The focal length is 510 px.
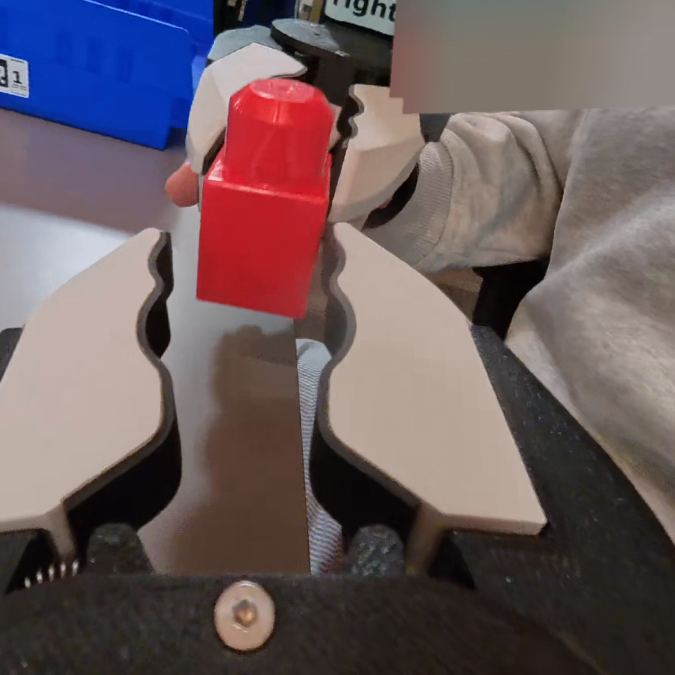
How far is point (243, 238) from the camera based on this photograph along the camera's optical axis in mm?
124

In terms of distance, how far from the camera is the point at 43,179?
30.7 cm

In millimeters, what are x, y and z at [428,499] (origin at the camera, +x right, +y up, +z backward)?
(10, -20, -71)

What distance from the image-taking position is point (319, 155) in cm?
11.8

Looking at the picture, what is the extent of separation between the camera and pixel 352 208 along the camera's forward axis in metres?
0.144

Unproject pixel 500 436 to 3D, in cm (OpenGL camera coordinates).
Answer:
(2.2, -1.3, -8.0)

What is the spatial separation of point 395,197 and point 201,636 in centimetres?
28.6

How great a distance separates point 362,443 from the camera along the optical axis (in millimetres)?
76

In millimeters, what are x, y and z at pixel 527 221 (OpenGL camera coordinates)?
(132, 88, -386)

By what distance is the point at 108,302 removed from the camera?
9.2 centimetres

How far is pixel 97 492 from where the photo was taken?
0.064 metres

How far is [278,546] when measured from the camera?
0.203 m

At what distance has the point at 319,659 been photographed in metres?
0.052
